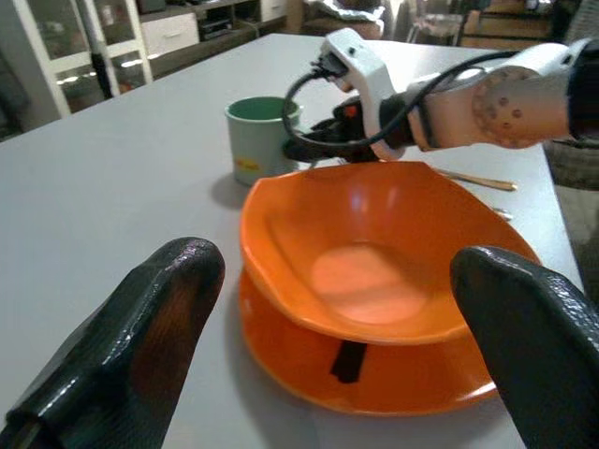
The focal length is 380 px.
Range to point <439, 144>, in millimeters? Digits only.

290

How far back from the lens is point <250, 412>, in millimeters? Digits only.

201

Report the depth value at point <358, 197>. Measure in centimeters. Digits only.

32.2

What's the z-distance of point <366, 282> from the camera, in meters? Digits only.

0.281

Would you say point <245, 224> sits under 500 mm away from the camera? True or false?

true

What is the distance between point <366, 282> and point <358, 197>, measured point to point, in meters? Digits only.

0.077

